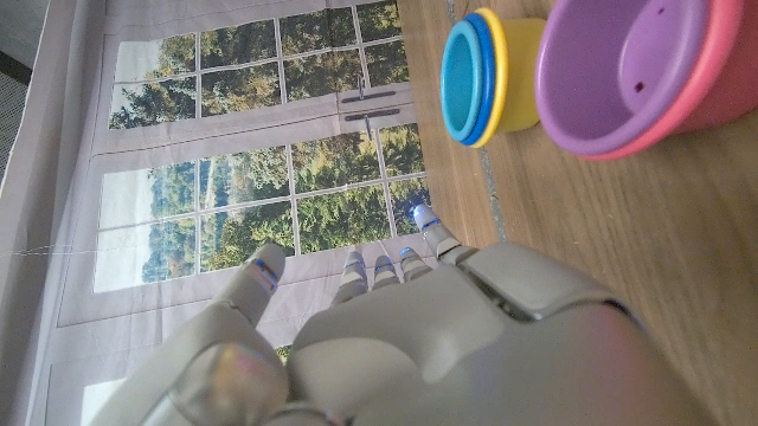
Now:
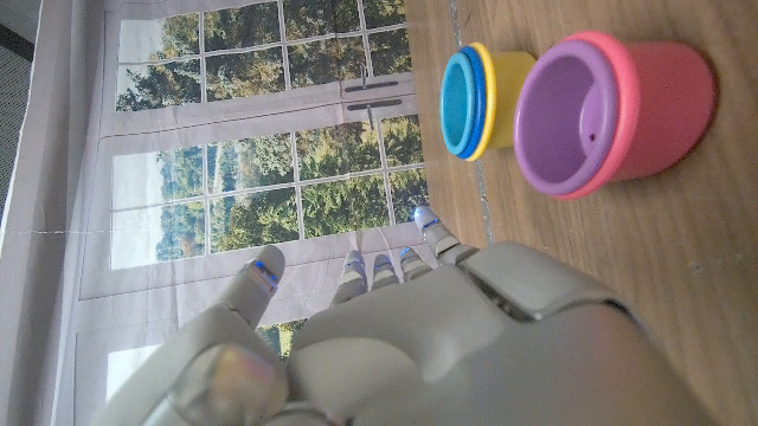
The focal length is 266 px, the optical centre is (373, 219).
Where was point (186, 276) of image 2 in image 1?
[173, 298]
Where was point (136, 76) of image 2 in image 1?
[131, 94]
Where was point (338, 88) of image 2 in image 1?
[334, 99]
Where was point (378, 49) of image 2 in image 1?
[375, 60]
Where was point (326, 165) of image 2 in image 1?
[323, 176]
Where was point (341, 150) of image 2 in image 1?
[339, 162]
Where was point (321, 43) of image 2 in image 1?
[317, 57]
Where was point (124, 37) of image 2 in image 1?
[122, 58]
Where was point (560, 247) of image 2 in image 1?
[597, 240]
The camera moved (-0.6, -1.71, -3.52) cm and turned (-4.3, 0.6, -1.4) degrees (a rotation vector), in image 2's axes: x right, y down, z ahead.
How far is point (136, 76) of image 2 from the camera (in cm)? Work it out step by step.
In image 1: (131, 94)
Lens distortion: small, but non-square pixels can throw off triangulation
Estimated depth: about 64.5 cm
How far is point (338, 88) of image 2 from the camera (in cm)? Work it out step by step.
In image 1: (334, 99)
Lens distortion: small, but non-square pixels can throw off triangulation
Estimated depth: about 64.0 cm
